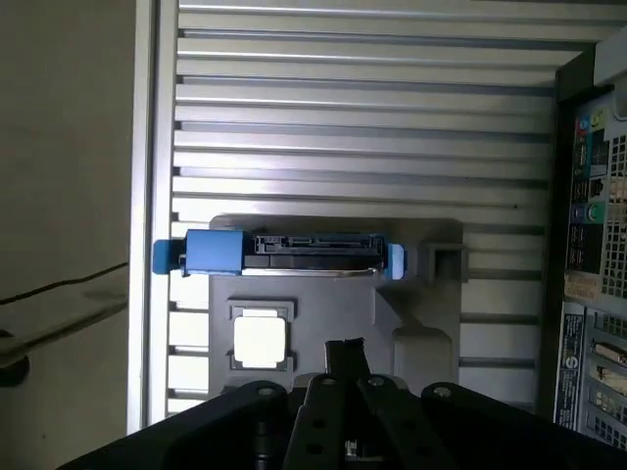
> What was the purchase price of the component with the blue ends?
The purchase price of that component cannot be determined from the photo.
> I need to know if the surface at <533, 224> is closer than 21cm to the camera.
No.
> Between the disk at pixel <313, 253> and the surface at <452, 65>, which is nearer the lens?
The disk at pixel <313, 253>.
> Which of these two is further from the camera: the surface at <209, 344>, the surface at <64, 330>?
The surface at <64, 330>.
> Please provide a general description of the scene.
A grey moulded tray rests on a ribbed metallic surface and holds a dark component with blue ends, along with a pale square item in a recess. A panel with several ports and perforated vents, resembling the back of a computer, stands along the right side. Dark gripper parts extend into view from the bottom, and a plain floor is visible on the left.
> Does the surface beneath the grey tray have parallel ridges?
Yes, the metallic surface beneath the tray has parallel ridges.
